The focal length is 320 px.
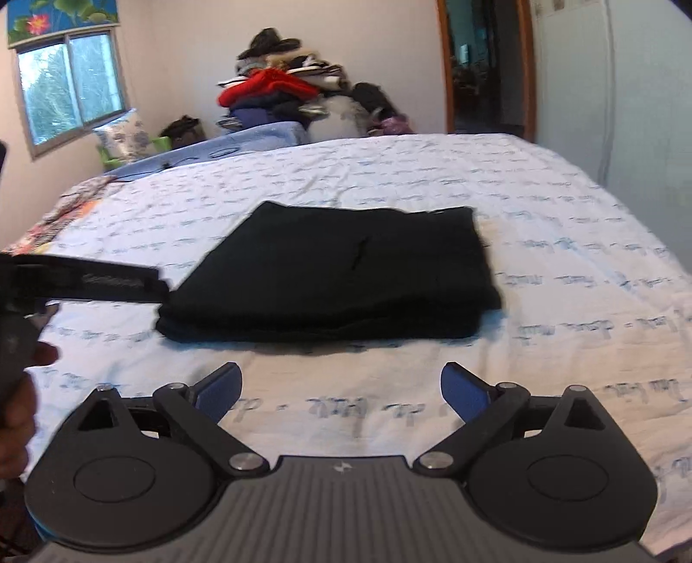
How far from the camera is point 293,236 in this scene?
333 millimetres

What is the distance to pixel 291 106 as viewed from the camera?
1.831m

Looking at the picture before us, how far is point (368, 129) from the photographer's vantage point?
2139 mm

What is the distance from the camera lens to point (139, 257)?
0.426 metres

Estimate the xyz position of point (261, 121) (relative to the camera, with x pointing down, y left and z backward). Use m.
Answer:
(-1.082, 0.513, -1.802)

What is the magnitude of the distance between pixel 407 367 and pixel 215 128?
3106 millimetres

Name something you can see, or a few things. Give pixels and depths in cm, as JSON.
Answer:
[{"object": "folded pants", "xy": [337, 277], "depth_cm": 26.6}, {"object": "bedspread", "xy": [562, 260], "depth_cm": 27.7}]

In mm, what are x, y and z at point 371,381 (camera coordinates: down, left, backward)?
(58, -19, -205)

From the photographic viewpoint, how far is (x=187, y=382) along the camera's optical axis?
0.730 feet

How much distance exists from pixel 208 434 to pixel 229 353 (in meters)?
0.190

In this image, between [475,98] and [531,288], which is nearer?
[531,288]

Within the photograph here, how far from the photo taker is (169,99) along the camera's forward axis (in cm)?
238.4

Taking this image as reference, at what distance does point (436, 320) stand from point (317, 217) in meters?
0.191

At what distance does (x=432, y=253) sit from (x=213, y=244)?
0.293 meters

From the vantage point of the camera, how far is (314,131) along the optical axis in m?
1.980

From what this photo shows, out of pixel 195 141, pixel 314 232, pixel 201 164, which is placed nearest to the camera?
pixel 314 232

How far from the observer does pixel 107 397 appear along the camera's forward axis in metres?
0.070

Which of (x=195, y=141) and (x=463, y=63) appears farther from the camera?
(x=463, y=63)
